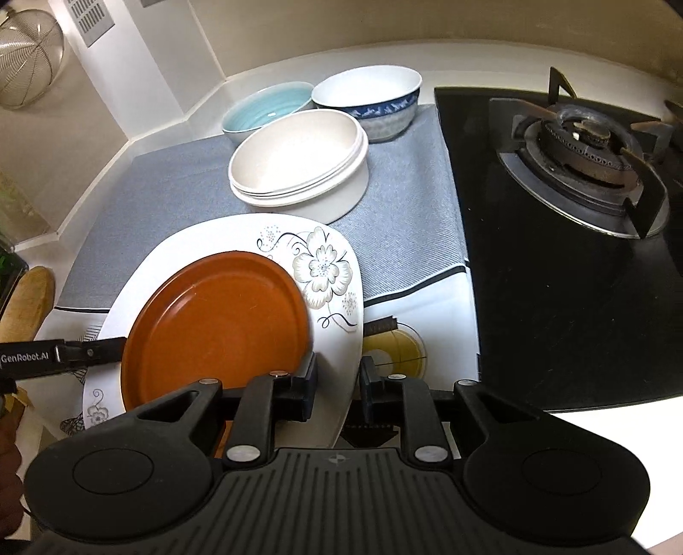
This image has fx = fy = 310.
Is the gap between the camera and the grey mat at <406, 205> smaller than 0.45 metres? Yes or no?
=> yes
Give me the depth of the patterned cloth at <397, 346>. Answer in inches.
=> 7.1 inches
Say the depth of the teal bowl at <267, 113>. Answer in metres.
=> 0.372 metres
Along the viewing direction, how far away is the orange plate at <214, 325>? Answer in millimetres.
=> 190 millimetres
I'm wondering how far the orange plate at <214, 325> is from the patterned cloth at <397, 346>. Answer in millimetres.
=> 112 millimetres
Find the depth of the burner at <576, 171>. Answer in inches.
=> 8.4 inches
